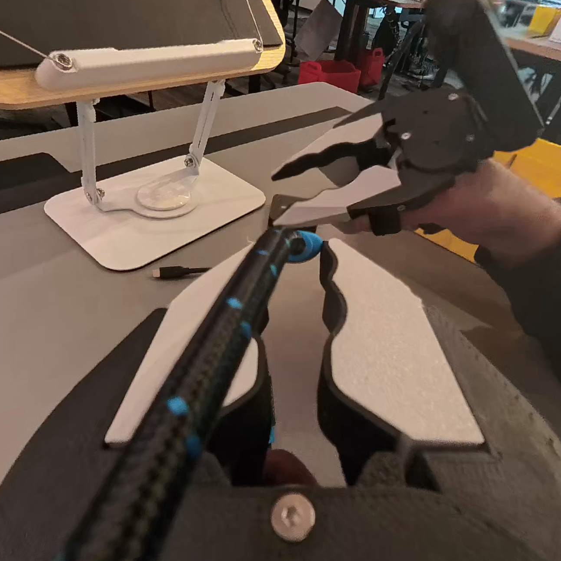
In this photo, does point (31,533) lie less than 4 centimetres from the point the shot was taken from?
No
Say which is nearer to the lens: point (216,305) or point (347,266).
Point (216,305)
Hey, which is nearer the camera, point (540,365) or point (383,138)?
Point (383,138)
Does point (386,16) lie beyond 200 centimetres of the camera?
Yes
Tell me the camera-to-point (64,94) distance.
26.6 centimetres
